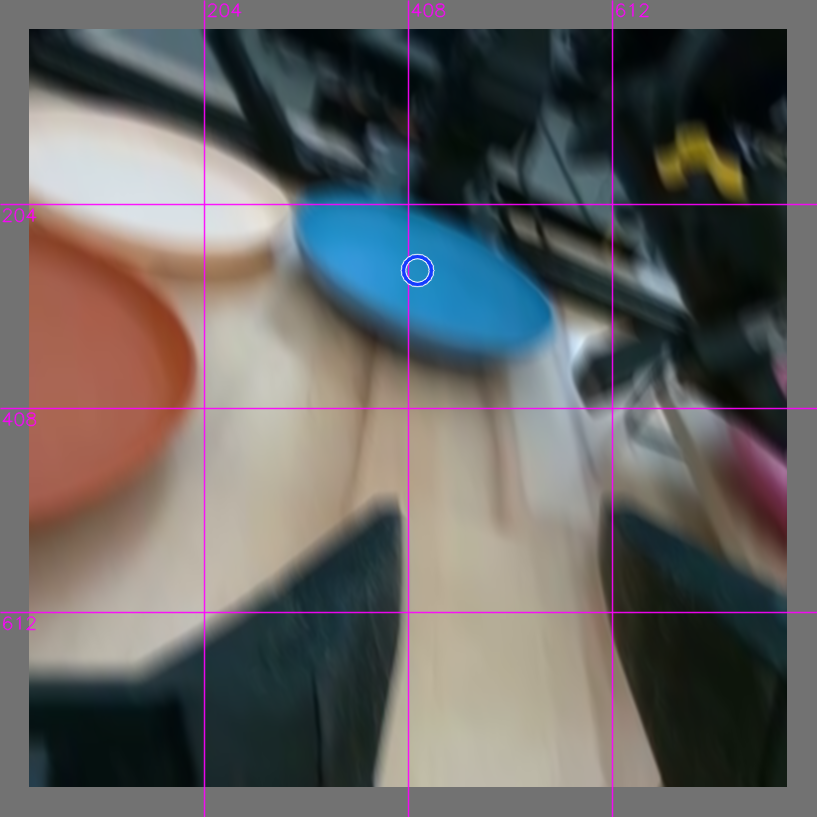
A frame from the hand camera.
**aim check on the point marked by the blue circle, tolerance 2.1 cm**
no

